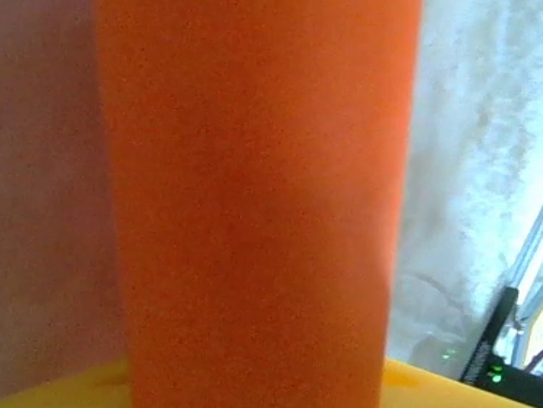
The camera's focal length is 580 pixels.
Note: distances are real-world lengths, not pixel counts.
[INFO] line length the point at 45,146 to the point at 440,405: 0.07 m
[INFO] the point at 45,146 depth: 0.08 m
[INFO] nearer to lens (the point at 434,328 / the point at 440,405): the point at 440,405
[INFO] camera range to the point at 26,193: 0.08 m
[INFO] shallower of the point at 441,214 and the point at 495,197: the point at 441,214
